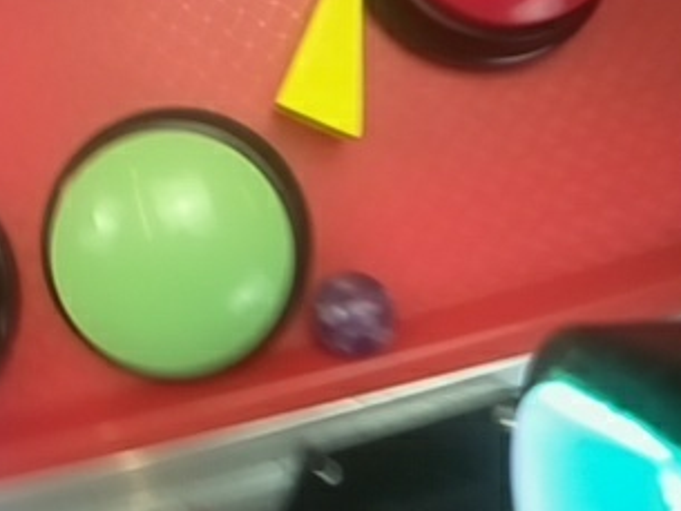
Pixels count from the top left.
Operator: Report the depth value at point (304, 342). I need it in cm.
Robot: Roughly 24.6 cm from the viewpoint.
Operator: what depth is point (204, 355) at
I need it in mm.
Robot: Roughly 217 mm from the viewpoint.
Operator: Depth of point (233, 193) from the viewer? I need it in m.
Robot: Its depth is about 0.212 m.
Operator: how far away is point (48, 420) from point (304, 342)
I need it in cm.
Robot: Roughly 8.9 cm.
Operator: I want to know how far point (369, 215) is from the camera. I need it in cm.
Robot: The camera is 24.9 cm from point (369, 215).
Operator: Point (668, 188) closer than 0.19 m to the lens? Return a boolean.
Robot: false
